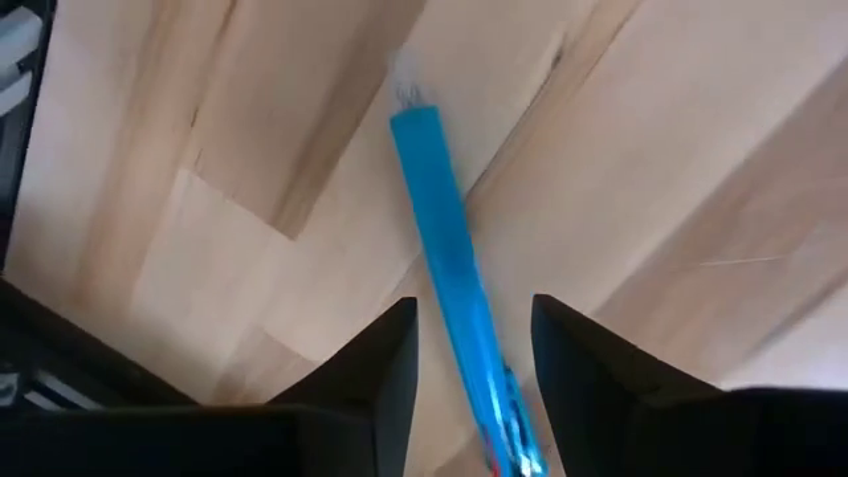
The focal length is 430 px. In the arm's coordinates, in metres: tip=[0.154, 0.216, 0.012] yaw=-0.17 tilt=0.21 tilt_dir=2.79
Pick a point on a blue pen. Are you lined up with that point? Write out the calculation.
Blue pen: pixel (451, 270)
Where the gripper would land: (481, 290)
Error right in the image ≈ -0.008 m
Error up in the image ≈ 0.006 m
Image right, in the arm's axes = (cos(yaw), sin(yaw)) = (cos(-0.17), sin(-0.17)) = (0.986, -0.169)
Image up, in the arm's axes = (-sin(yaw), cos(yaw)) = (0.169, 0.986)
Move = error right × image right + error up × image up = -0.008 × (0.986, -0.169) + 0.006 × (0.169, 0.986) = (-0.007, 0.007) m
New position = tip + move = (0.154, 0.216) + (-0.007, 0.007) = (0.147, 0.223) m
Distance to move = √((-0.007)² + 0.007²) = 0.010 m
Lined up (within 0.02 m)? 0.010 < 0.02, so yes
